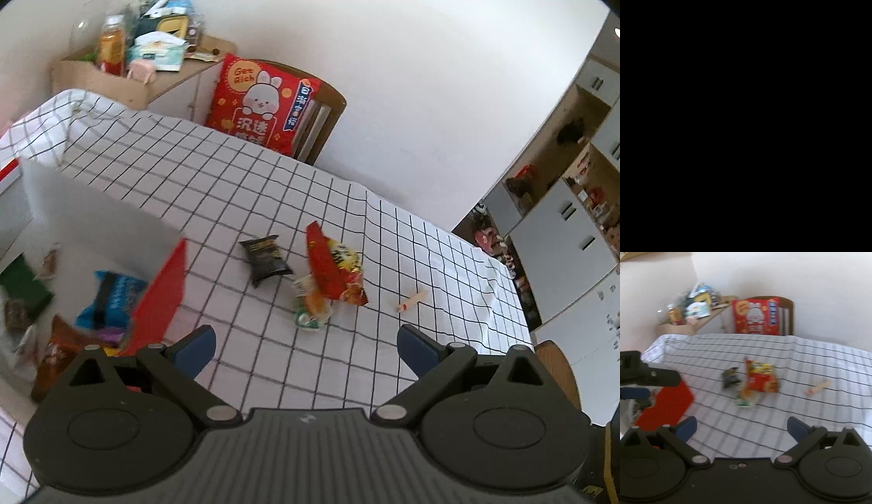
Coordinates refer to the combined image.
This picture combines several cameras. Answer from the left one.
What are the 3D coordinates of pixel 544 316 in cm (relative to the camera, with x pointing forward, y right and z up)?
(163.5, 182.7, -44.8)

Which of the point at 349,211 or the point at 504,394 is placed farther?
the point at 349,211

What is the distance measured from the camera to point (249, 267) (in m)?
0.376

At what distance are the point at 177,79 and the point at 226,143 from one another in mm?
315

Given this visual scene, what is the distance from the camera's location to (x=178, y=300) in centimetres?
29.9

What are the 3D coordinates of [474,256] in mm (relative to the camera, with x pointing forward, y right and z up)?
(614, 402, 4)

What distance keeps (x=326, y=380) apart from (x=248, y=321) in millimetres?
115

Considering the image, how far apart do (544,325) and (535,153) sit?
1.760 metres

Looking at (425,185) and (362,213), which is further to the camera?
(425,185)

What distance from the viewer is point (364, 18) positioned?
74.5 cm

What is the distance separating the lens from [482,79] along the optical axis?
812 millimetres

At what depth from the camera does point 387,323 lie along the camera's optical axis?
0.403 m

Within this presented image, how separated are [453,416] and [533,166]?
3.327 metres

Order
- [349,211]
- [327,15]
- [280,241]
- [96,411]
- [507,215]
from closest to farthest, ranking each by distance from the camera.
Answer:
[96,411] < [280,241] < [349,211] < [327,15] < [507,215]

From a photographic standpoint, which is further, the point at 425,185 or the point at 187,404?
the point at 425,185

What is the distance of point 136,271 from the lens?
11.79 inches

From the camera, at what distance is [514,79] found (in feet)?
2.489

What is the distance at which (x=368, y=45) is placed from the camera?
0.822 m

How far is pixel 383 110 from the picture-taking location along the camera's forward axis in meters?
1.005

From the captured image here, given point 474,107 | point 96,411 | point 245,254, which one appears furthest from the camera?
point 474,107

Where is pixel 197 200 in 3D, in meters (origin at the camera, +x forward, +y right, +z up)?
(0.413, -0.166, 0.089)

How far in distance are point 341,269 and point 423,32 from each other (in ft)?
3.224

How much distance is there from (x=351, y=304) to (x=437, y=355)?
0.996 ft
